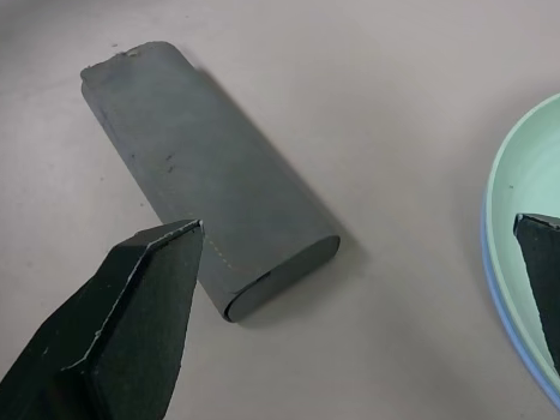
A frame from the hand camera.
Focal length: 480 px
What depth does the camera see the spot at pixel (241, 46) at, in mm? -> around 298 mm
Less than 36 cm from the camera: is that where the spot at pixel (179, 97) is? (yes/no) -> yes
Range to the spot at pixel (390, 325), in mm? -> around 201 mm
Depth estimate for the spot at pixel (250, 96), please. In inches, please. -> around 10.9 in
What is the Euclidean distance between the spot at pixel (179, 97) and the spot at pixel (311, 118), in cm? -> around 7.3 cm
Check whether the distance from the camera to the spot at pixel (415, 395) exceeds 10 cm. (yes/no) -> yes
